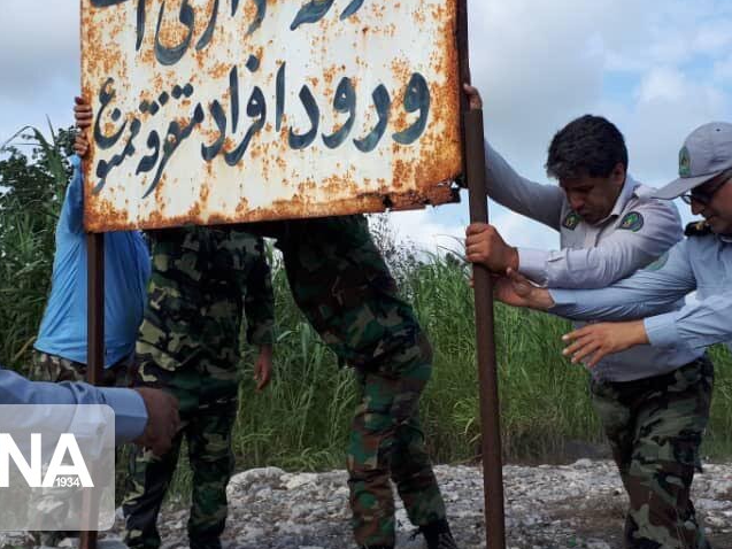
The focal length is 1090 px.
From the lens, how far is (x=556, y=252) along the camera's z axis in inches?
134

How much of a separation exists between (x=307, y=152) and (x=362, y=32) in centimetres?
44

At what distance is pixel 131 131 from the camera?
14.5ft

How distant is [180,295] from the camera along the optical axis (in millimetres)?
4368

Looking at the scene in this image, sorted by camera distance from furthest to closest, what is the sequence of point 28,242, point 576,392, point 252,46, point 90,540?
1. point 576,392
2. point 28,242
3. point 90,540
4. point 252,46

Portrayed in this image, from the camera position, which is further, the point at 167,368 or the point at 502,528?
the point at 167,368

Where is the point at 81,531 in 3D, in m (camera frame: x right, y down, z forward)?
(-1.25, 1.13, 4.93)

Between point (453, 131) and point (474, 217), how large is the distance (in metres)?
0.27

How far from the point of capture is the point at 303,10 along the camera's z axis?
3.67 m

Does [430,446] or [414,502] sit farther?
[430,446]

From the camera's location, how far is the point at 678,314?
3075 mm

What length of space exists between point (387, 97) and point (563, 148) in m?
0.62

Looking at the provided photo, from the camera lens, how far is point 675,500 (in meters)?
3.39

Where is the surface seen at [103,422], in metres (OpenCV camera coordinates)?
(-0.52, 0.29, 2.22)

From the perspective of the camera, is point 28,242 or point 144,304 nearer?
point 144,304

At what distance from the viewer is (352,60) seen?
3479 millimetres

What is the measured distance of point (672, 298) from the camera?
3552 millimetres

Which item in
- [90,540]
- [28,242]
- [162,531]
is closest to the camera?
[90,540]

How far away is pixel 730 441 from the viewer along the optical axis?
9298 mm

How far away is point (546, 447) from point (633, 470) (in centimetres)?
532

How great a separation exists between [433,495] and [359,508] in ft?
1.58

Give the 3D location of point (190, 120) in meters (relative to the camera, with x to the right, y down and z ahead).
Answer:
(-0.66, -0.58, 4.12)

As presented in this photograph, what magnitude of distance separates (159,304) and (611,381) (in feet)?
6.03
